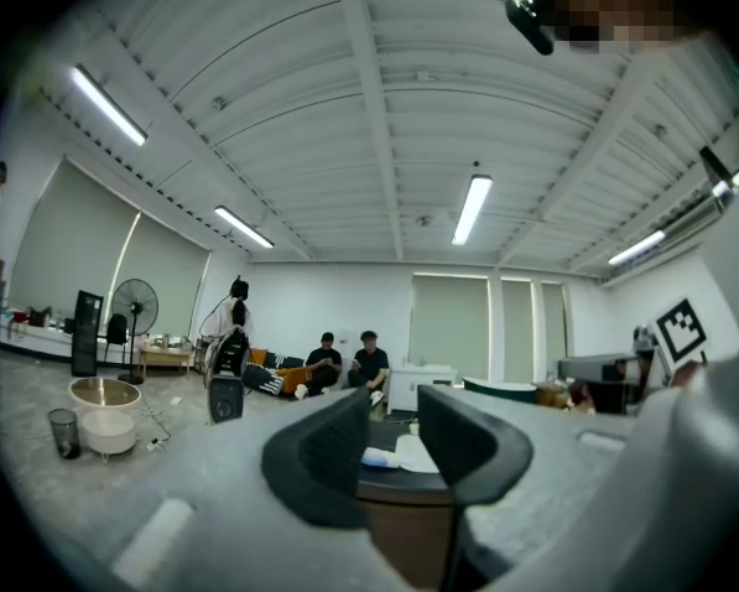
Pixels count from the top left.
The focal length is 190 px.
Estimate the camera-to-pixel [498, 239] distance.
261 cm
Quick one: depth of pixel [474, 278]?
334 cm
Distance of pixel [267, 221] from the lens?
256 cm
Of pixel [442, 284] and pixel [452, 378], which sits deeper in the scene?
pixel [442, 284]
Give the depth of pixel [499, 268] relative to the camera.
320 cm
